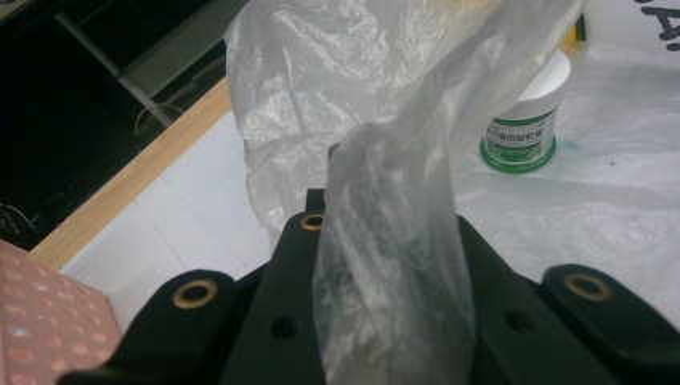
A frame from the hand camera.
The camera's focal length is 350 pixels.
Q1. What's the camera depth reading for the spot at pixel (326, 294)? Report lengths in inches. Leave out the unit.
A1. 2.4

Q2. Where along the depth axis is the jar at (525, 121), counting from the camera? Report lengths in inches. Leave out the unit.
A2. 6.3

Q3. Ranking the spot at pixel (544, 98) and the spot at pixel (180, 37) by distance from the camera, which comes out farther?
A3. spot at pixel (180, 37)

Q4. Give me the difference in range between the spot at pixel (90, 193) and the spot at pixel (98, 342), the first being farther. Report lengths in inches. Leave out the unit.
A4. 57.2

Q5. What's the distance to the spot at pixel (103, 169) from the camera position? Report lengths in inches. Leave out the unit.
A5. 62.6

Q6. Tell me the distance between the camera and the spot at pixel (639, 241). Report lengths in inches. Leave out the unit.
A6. 6.0

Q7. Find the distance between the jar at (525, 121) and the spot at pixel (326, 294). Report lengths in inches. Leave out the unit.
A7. 5.5

